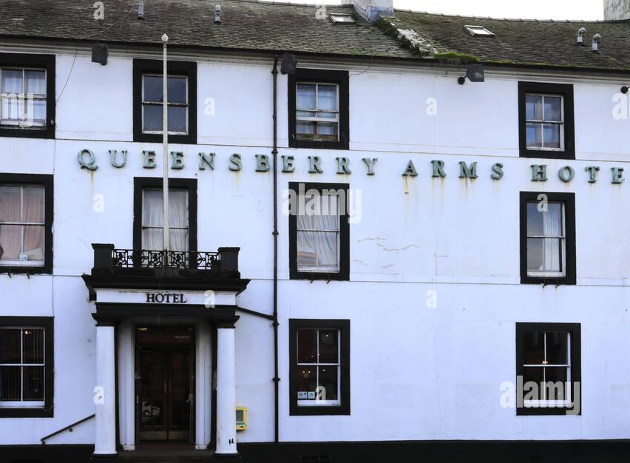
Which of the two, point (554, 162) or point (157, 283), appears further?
point (554, 162)

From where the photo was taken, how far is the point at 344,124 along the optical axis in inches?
886

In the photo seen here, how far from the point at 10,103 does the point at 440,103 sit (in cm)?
949

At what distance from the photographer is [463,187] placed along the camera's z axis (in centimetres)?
2281

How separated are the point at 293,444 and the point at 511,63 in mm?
9938

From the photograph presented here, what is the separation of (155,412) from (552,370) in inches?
354

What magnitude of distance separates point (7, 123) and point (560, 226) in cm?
1262

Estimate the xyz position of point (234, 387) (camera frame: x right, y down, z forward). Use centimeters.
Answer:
(-164, 319, 2044)

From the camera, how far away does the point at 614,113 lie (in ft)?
77.5

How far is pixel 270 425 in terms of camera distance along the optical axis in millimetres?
21558

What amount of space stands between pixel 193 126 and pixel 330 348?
5728mm

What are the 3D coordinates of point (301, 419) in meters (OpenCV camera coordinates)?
(-0.30, 4.08, 21.69)

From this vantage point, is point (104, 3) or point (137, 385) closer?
point (137, 385)

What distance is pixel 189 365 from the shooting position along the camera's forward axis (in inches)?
853

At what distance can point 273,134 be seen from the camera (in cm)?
2218

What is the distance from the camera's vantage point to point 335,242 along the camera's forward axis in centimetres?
2237

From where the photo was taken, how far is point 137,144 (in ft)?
71.1

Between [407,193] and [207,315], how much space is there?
5509 mm

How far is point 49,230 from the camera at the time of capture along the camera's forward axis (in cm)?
2118

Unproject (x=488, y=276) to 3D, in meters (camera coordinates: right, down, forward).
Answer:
(3.94, 1.03, 22.75)
